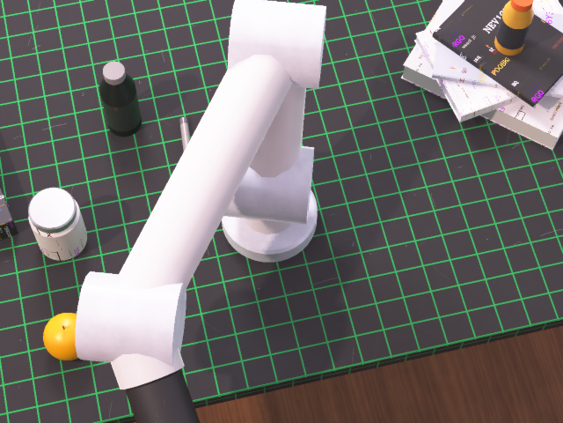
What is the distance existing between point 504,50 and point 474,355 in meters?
0.92

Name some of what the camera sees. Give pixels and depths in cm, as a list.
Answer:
- bottle (120,100): 168.1 cm

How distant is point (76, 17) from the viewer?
1.86 meters

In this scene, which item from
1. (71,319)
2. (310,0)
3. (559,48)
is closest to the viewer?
(71,319)

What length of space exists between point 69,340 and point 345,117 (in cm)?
52.5

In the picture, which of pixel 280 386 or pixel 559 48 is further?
pixel 559 48

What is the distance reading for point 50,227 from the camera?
1590 millimetres

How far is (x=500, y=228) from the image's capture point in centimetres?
170.4

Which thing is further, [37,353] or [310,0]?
[310,0]

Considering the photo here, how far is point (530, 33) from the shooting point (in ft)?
5.78

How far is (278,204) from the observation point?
1563 mm

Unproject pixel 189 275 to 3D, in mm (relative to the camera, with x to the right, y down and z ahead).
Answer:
(-107, 74, 1408)

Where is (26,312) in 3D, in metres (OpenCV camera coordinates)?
(-0.346, 0.137, 1.644)

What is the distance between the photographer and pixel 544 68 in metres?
1.74

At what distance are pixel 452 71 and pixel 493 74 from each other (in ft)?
0.19

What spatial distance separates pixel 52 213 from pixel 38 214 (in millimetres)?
18

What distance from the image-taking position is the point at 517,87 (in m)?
1.72

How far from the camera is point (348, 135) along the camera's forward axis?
1.77m
